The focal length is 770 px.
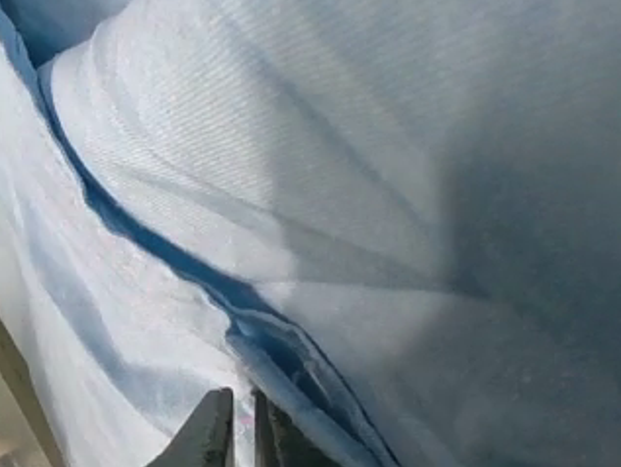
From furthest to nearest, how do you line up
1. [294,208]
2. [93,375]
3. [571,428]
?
[93,375] > [294,208] > [571,428]

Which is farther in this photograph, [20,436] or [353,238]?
[20,436]

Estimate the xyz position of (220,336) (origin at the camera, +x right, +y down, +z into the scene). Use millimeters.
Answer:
(-17, 20, 146)

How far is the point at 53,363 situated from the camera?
26.3 centimetres

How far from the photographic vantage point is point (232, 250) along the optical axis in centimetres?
13.7

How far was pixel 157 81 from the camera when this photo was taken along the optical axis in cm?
13.3

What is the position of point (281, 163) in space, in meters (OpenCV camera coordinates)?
(-0.005, -0.011, 0.118)

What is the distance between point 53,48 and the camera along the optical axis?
177mm

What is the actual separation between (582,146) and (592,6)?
14mm

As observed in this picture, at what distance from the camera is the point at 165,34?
0.416 feet

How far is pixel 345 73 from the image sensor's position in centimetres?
10.3

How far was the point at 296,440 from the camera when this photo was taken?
11.1 centimetres

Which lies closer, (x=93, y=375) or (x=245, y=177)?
(x=245, y=177)

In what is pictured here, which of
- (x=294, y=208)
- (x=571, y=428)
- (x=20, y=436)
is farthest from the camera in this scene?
(x=20, y=436)

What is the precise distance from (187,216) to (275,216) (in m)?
0.026

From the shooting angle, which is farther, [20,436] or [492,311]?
[20,436]

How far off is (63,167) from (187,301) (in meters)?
0.049

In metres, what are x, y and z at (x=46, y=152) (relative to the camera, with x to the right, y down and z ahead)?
(-0.063, -0.019, 0.180)

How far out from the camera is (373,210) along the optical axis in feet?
0.357

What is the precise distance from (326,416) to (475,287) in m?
0.037

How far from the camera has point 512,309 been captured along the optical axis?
3.91 inches

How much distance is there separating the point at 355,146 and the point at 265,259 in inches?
1.28

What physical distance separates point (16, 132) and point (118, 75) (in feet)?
0.208
